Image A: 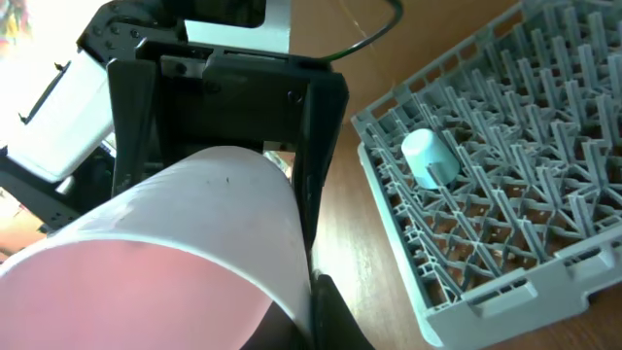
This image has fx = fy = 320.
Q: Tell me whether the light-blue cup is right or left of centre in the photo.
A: Right
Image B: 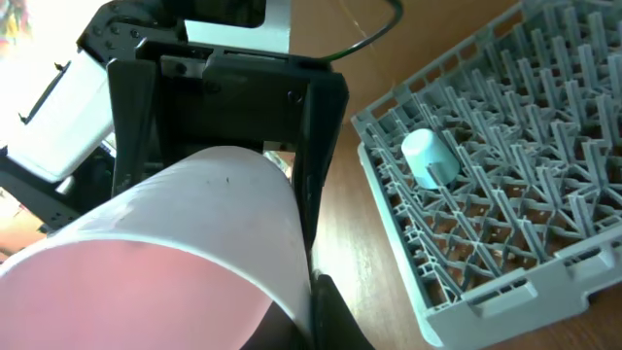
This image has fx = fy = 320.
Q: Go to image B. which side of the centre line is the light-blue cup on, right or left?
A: Right
